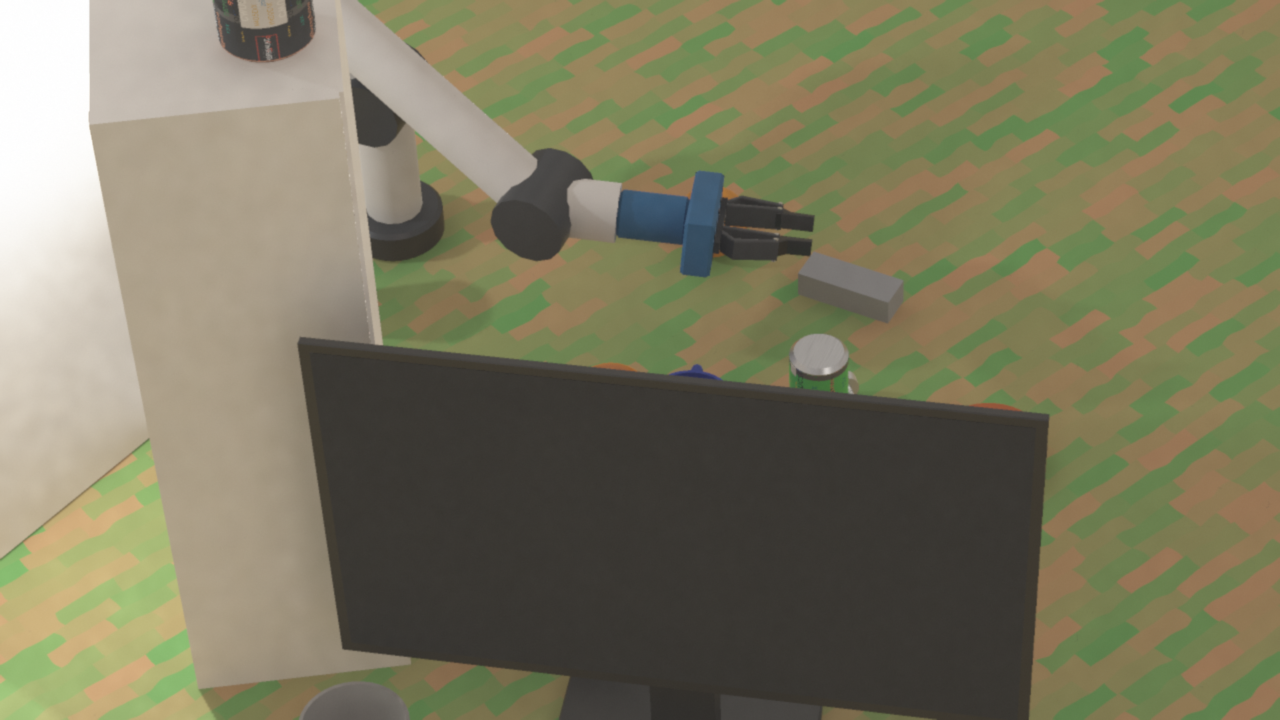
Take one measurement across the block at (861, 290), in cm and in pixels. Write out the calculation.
Physical span ≈ 10.2 cm
Endpoints: (800, 271), (901, 303)
Span in pixels = sqrt((901 - 800)^2 + (303 - 271)^2) = 106 px
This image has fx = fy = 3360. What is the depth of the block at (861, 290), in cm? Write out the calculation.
Depth = focal length * physical span / span in pixels = 3360 * 10.2 / 106 = 323.3 cm
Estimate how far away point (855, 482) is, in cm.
256.9
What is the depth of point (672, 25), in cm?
355.5
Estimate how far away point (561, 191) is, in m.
3.088
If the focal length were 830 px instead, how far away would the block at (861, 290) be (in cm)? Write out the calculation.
Depth = focal length * physical span / span in pixels = 830 * 10.2 / 106 = 79.9 cm
